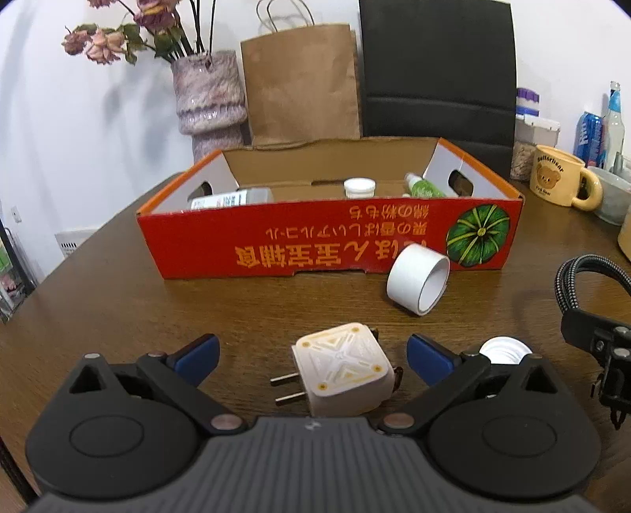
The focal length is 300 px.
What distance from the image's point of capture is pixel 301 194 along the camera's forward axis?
1.289 ft

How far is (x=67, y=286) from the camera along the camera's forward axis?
0.855ft

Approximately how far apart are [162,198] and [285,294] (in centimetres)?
15.3

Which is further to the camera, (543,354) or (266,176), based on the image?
(266,176)

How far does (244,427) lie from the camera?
0.182 ft

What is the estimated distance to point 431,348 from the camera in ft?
0.363

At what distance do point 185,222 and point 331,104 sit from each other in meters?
0.347

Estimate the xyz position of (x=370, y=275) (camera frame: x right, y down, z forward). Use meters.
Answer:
(0.046, 0.010, 0.236)

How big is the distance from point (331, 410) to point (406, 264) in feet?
0.334

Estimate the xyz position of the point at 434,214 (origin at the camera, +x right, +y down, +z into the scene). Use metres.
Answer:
(0.087, -0.036, 0.198)

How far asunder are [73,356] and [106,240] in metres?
0.228

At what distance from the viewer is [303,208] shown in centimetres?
20.2

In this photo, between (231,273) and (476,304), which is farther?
(231,273)

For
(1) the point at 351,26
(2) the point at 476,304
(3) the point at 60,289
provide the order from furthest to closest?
(1) the point at 351,26
(3) the point at 60,289
(2) the point at 476,304

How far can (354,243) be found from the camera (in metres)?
0.219

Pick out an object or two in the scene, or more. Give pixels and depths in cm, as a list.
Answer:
- brown paper bag (301,83): 42.9 cm
- white tape roll (417,278): 17.4 cm
- white plug adapter (340,366): 13.1 cm
- red cardboard box (315,244): 22.1 cm
- white cap (504,349): 14.1 cm

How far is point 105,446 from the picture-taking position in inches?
1.54

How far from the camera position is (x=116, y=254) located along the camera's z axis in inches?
12.17
